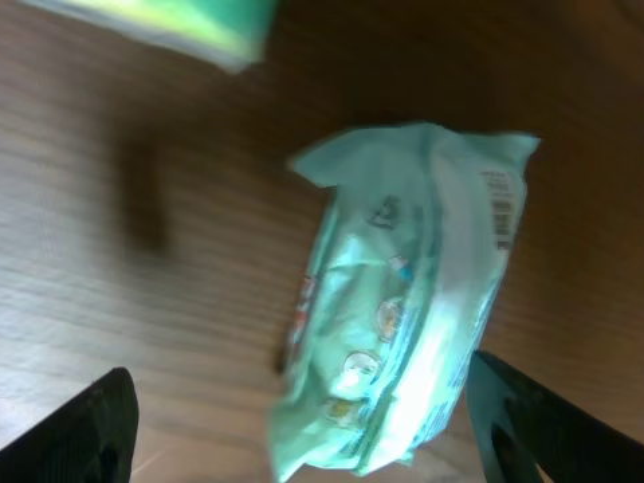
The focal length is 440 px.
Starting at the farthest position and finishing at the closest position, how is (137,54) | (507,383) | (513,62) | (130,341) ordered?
(513,62)
(130,341)
(137,54)
(507,383)

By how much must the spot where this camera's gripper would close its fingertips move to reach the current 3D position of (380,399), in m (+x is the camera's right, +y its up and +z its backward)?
(0.023, -0.009, -0.027)

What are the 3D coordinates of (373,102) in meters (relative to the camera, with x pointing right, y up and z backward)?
(0.015, 0.042, -0.134)

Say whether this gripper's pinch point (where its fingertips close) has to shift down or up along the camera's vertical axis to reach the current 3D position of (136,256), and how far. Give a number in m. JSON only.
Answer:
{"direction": "up", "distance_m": 0.030}

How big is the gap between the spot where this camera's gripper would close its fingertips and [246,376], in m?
0.055

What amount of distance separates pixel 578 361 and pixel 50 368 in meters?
0.225

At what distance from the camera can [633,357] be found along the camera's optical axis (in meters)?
0.236

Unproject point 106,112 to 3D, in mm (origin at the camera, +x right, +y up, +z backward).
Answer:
(-54, 33, -106)

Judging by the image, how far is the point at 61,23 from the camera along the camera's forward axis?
96mm

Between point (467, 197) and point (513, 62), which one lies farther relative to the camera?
point (513, 62)

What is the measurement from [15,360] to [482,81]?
16.6cm

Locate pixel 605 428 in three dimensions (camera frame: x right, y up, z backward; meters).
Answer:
(0.041, -0.027, -0.066)

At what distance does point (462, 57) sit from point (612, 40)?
0.067 metres

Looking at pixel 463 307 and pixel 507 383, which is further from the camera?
pixel 463 307

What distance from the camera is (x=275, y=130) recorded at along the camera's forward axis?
0.409ft

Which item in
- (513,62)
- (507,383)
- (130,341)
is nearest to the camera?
(507,383)

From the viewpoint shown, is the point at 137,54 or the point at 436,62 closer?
the point at 137,54

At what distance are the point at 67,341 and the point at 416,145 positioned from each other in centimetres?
11.1

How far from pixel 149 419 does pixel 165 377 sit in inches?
0.61

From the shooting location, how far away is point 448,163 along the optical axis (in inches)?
4.47

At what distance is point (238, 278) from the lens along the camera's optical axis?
0.438 feet

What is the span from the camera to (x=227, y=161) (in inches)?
4.79

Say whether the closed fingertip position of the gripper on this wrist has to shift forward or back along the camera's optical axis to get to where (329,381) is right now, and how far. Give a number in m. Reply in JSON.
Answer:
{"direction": "forward", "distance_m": 0.029}

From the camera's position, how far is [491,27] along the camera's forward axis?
0.143 meters

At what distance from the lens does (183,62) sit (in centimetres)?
11.0

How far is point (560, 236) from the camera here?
0.609 feet
